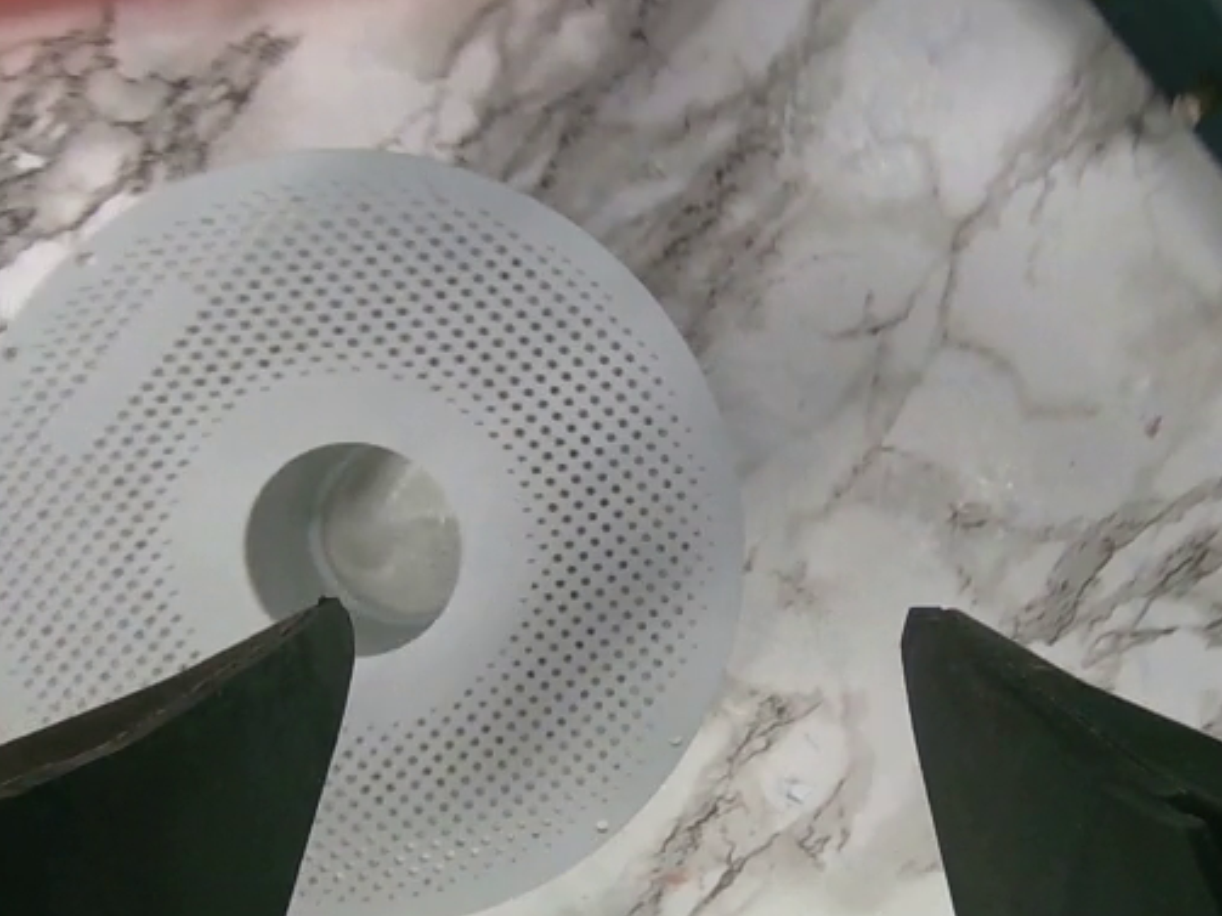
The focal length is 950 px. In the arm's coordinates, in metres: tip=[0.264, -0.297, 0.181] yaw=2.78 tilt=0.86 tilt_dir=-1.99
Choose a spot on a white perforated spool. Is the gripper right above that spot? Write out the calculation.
White perforated spool: pixel (287, 307)
Spot straight below the gripper: (627, 582)
Offset right in the image ≈ -0.084 m
Offset up in the image ≈ 0.070 m
Image right, in the arm's axes = (cos(yaw), sin(yaw)) = (cos(2.78), sin(2.78)) = (-0.935, 0.354)
Image up, in the arm's axes = (-sin(yaw), cos(yaw)) = (-0.354, -0.935)
Move = offset right × image right + offset up × image up = -0.084 × (-0.935, 0.354) + 0.070 × (-0.354, -0.935) = (0.054, -0.095) m
Goal = tip + move = (0.264, -0.297) + (0.054, -0.095) = (0.318, -0.392) m
Distance to move = √(0.054² + (-0.095)²) = 0.109 m
Lined up (within 0.02 m)? 0.109 ≥ 0.02, so no
